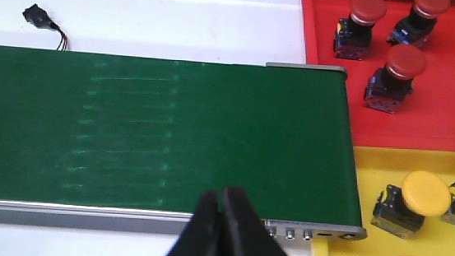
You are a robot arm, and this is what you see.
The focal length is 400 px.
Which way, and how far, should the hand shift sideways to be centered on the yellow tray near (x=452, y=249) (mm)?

211 to the right

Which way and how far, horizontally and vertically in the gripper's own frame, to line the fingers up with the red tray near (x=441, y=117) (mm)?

242 to the right and 92 down

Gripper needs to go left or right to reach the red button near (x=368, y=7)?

right

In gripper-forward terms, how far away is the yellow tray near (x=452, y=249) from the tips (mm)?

201

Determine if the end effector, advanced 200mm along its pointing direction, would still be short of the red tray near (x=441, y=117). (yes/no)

yes

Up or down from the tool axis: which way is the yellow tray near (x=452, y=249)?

down

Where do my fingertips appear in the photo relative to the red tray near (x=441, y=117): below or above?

below

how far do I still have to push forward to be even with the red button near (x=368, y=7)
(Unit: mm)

330

